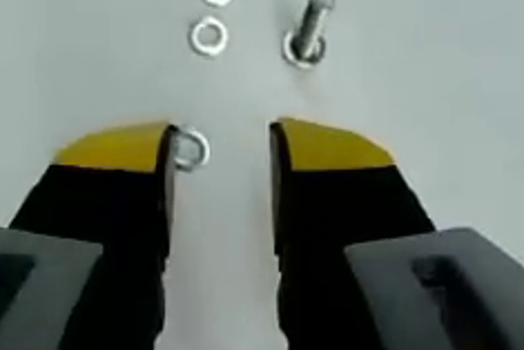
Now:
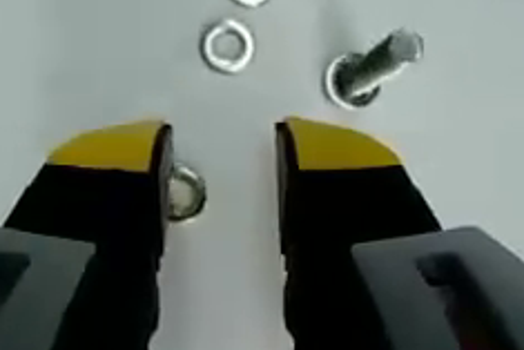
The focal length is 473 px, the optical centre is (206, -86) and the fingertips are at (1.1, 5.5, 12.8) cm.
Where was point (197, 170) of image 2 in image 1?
[198, 129]
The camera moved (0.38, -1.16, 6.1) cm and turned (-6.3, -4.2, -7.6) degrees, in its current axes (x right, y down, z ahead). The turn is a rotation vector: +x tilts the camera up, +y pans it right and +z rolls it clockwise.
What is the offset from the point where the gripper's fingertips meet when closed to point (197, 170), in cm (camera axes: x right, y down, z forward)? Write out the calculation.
Match in image 1: (198, 129)
Lens distortion: too large to triangulate
Depth by eye ≈ 14.1 cm
Right of the camera ≈ -0.3 cm
Down from the camera ≈ 8.5 cm
Offset = (right, down, depth) − fingertips = (-0.3, 8.5, 14.1) − (1.1, 5.5, 12.8) = (-1.4, 3.0, 1.3) cm
Between the fingers? no
